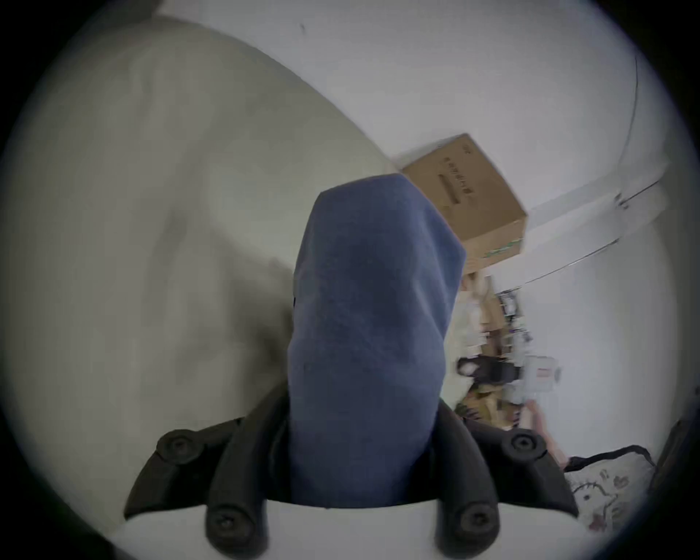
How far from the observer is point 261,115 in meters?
0.279

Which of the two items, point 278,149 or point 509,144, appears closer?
point 278,149

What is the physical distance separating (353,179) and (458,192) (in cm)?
71.2

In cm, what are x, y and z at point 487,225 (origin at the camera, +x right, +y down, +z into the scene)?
(61.8, -24.8, 78.2)

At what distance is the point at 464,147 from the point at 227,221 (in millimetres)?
1256

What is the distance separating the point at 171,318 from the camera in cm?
11.6

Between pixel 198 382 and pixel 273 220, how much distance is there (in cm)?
19.1

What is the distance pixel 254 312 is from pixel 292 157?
27.3 cm

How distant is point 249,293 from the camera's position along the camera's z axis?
178 mm

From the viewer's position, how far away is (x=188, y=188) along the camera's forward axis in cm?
15.2

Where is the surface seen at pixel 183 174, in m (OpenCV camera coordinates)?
(-0.171, -0.109, 0.149)

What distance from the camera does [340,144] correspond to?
511 millimetres

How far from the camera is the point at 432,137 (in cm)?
89.2

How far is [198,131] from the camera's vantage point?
16.8cm

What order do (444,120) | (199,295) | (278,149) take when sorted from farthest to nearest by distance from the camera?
1. (444,120)
2. (278,149)
3. (199,295)

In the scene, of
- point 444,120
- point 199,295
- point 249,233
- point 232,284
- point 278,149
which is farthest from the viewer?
point 444,120

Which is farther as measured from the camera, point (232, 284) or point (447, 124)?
point (447, 124)

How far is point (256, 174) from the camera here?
0.232m

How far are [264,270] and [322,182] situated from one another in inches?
9.01

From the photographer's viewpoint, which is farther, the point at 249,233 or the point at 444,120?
the point at 444,120

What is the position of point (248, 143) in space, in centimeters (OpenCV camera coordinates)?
(-14.8, -19.9, 23.4)

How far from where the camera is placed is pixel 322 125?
469mm

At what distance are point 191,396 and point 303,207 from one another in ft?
0.869
